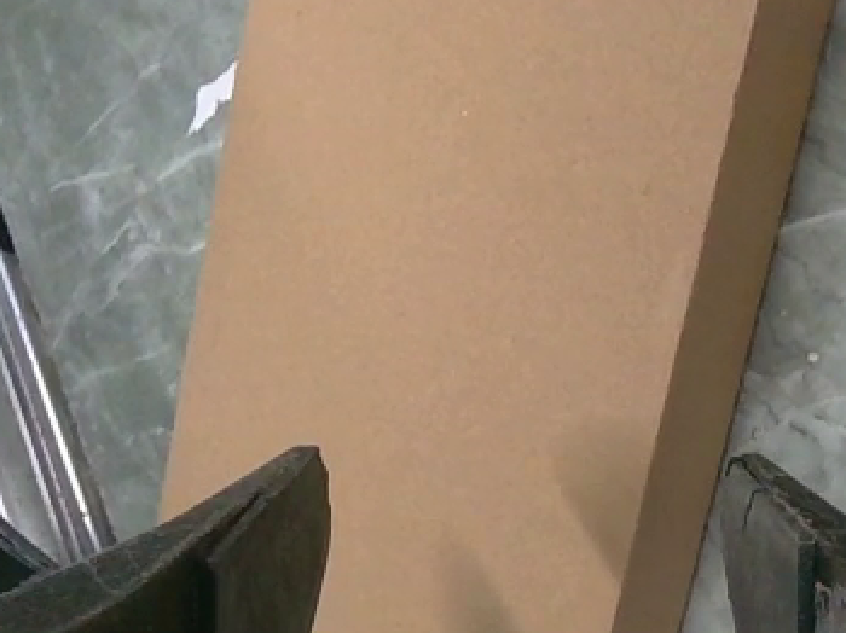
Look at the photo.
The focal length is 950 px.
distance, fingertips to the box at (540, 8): 8.7 cm
